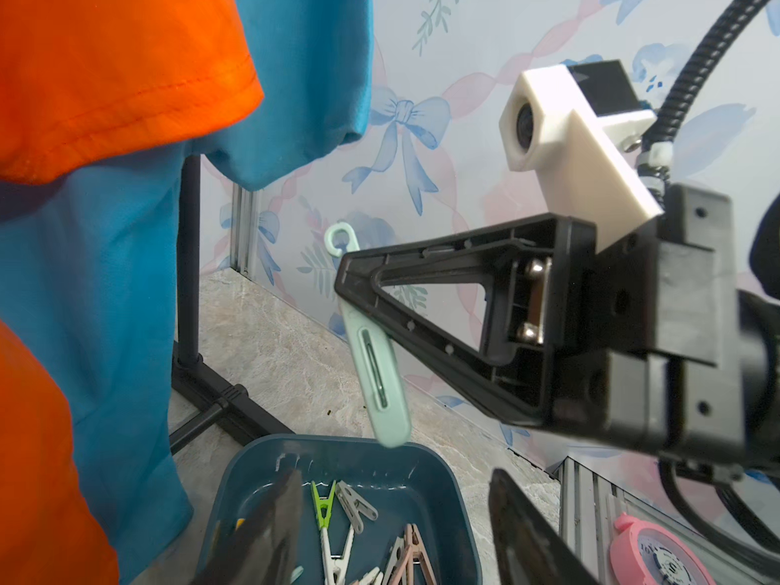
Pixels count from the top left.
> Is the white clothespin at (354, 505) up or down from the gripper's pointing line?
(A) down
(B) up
A
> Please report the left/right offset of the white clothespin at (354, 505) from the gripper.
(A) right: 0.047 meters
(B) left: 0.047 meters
B
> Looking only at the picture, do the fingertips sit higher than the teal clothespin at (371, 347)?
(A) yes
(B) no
B
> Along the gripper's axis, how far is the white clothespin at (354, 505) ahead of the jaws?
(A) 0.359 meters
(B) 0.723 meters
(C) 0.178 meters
C
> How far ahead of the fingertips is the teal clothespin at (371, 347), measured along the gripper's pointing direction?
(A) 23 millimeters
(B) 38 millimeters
B
